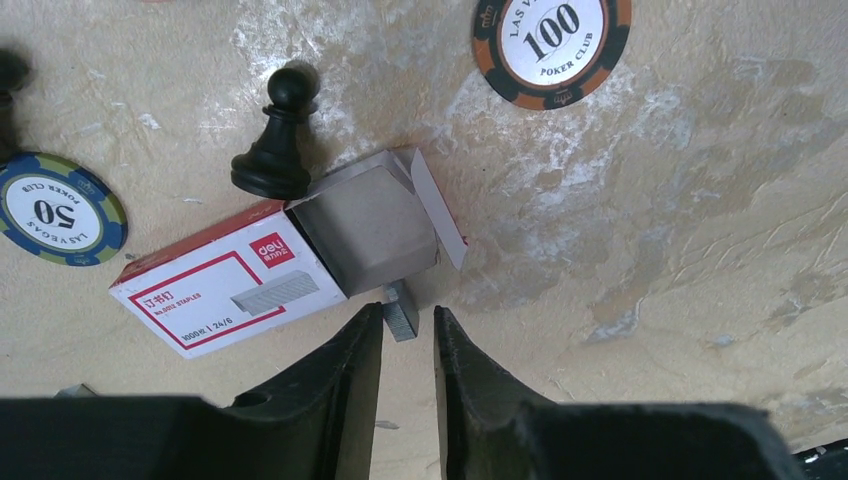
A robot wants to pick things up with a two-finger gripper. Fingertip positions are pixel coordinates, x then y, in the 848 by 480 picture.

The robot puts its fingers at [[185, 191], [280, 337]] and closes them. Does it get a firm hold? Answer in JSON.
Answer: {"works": true}

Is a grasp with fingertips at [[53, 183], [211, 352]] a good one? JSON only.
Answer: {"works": false, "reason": "off_balance"}

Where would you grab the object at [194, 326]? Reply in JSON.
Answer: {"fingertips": [[203, 114], [327, 319]]}

